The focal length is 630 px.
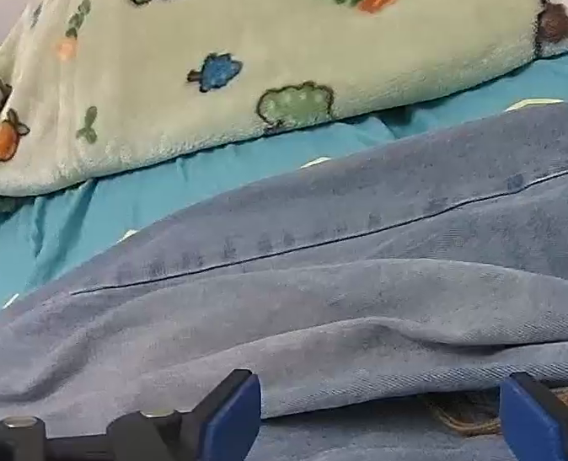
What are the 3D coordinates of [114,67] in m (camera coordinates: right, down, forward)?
(-0.183, -0.171, 0.636)

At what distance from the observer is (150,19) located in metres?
0.635

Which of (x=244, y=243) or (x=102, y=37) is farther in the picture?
(x=102, y=37)

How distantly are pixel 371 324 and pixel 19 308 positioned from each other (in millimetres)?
334

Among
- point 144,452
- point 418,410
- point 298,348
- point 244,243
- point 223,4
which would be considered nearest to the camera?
point 144,452

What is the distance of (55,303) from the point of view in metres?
0.432

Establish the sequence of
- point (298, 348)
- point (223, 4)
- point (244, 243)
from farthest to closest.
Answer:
point (223, 4)
point (244, 243)
point (298, 348)

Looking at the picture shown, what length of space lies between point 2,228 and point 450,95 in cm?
54.7

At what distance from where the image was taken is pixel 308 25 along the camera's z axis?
1.837 feet

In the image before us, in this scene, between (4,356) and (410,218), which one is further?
(4,356)

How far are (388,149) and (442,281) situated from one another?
0.150m

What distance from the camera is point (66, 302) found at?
1.407 feet

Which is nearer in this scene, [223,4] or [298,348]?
[298,348]

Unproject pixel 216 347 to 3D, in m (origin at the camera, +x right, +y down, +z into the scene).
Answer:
(-0.037, 0.062, 0.330)

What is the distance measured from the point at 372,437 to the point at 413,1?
0.398 m

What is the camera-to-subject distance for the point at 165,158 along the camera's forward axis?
608 millimetres

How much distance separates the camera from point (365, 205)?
1.264 feet

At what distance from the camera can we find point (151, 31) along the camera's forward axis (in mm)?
630

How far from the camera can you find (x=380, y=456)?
0.214 meters

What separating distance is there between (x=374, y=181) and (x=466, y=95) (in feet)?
0.494

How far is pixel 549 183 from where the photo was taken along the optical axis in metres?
0.324

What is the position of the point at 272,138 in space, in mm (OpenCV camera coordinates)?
(-11, -81, 554)

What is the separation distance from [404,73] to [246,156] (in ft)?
0.504
